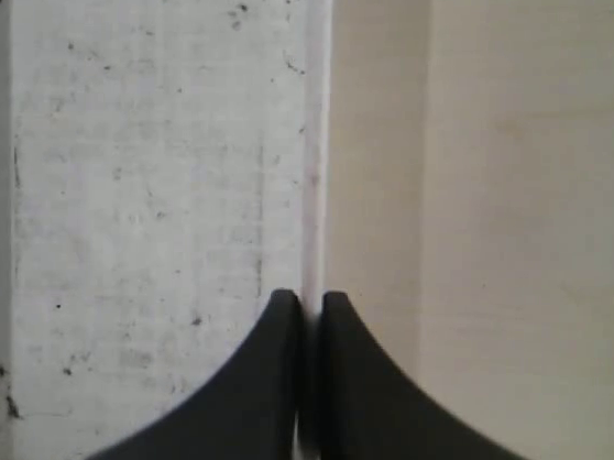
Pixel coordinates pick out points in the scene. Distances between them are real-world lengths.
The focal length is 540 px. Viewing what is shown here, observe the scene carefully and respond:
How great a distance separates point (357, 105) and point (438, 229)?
0.165 ft

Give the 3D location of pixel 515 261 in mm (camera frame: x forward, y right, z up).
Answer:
(185, 70, -10)

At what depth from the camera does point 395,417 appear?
0.071 meters

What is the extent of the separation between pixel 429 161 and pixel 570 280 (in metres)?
0.061

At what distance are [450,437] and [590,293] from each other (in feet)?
0.463

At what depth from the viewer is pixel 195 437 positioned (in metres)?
0.064

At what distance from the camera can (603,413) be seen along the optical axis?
0.191m

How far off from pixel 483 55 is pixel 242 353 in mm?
135

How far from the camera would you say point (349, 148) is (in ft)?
0.601

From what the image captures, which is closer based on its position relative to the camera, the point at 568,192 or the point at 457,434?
the point at 457,434

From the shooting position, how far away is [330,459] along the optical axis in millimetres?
81

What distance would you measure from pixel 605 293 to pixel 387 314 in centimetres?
7.1

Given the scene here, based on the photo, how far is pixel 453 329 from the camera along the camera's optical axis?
190 millimetres

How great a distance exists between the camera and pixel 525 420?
7.58 inches

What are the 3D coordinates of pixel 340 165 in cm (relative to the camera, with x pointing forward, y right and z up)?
(18.4, 1.1, 2.2)

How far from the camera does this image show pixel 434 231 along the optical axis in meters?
0.186

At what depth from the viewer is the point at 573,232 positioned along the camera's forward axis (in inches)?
7.18

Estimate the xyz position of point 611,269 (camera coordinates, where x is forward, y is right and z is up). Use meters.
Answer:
(0.183, 0.100, -0.013)

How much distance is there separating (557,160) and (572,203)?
0.015 meters

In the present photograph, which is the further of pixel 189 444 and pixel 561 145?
pixel 561 145
